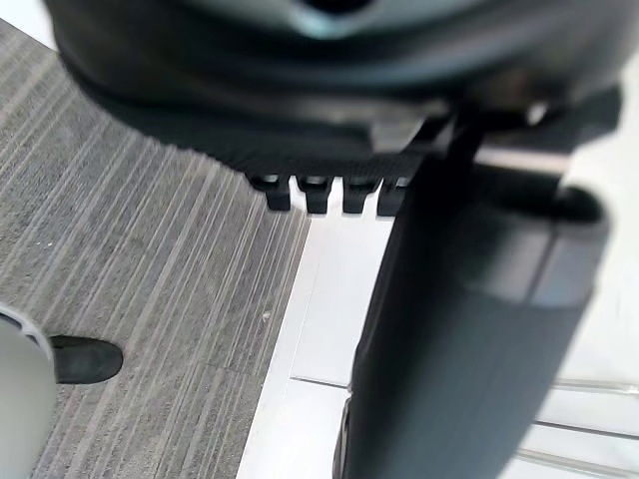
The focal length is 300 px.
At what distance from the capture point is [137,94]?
48 millimetres

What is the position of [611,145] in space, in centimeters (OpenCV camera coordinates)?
(30.7, -12.0, 32.6)

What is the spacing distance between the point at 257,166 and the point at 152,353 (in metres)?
0.599

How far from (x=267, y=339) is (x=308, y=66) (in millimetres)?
699

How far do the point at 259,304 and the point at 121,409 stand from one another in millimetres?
301

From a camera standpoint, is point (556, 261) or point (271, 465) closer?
point (556, 261)

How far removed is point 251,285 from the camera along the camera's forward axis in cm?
68.7

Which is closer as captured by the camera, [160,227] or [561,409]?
[561,409]

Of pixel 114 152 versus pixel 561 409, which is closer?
pixel 561 409

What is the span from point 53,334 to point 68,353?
0.039 m

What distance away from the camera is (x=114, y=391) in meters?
0.500

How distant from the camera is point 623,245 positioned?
0.930 ft

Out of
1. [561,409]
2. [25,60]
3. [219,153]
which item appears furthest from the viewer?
[25,60]

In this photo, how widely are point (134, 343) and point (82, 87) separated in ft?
1.956

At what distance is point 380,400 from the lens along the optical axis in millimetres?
51

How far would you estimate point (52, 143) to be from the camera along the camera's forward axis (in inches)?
19.86

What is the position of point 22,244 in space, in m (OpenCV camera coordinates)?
(-0.481, -0.015, 0.459)

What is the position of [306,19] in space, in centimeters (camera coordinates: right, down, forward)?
(-0.3, -3.1, 3.9)

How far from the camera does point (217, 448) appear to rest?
58.4 centimetres

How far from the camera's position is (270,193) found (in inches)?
4.95

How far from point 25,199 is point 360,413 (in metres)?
0.655

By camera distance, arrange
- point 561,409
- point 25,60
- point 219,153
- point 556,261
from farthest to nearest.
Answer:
point 25,60
point 561,409
point 219,153
point 556,261

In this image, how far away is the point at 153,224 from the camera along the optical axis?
58.1cm
